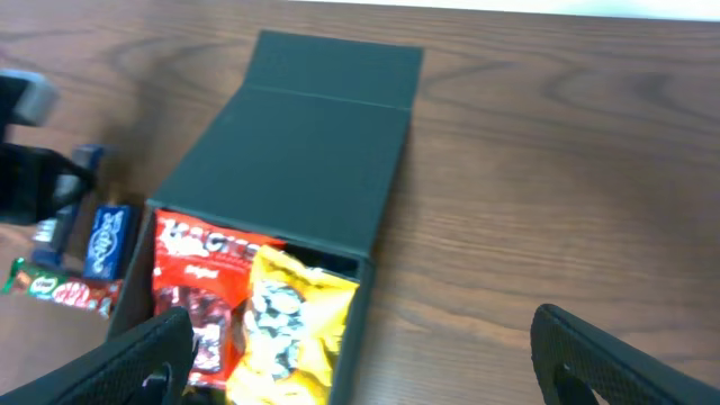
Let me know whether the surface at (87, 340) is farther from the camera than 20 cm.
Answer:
Yes
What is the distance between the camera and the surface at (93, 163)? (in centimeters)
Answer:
40.8 cm
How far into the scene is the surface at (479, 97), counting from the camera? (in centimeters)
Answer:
38.4 cm
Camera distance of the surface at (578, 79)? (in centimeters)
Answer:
37.4 cm
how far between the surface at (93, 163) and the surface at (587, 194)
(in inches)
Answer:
20.5 in
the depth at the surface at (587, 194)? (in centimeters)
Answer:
34.5 cm
